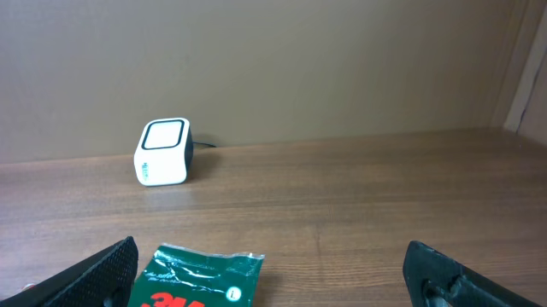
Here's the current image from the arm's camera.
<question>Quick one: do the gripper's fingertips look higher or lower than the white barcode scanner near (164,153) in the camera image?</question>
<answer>lower</answer>
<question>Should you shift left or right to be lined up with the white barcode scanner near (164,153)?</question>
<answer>left</answer>
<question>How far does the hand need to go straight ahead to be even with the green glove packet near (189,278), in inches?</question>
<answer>5.4</answer>
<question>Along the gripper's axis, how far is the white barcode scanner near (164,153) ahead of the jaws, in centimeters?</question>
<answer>37.5</answer>
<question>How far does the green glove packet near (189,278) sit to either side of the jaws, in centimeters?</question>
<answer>left 8.7</answer>
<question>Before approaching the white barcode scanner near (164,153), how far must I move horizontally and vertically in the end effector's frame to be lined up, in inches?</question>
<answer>left 7.6, then down 5.3</answer>
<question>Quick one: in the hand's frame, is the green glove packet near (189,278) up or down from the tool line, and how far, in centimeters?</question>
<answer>down 17.0</answer>
